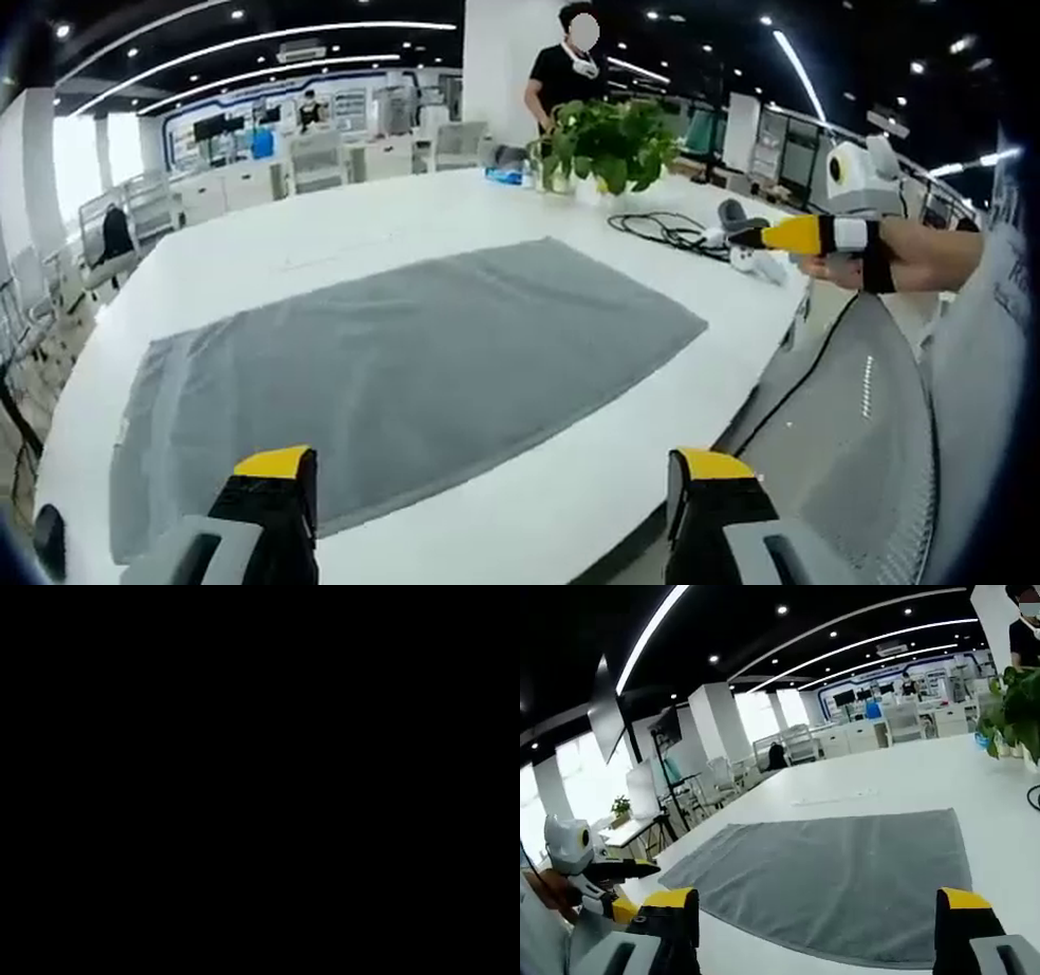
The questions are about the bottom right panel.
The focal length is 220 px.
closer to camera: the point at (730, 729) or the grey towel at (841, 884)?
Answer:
The grey towel at (841, 884) is nearer.
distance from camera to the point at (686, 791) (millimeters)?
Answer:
It's 2536 mm away.
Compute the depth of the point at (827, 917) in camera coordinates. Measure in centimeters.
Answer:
Looks like 26.1 cm.
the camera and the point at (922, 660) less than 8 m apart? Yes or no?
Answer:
Yes.
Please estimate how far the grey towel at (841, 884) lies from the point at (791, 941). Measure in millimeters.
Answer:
Around 123 mm.
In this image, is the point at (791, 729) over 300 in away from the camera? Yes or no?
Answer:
No.
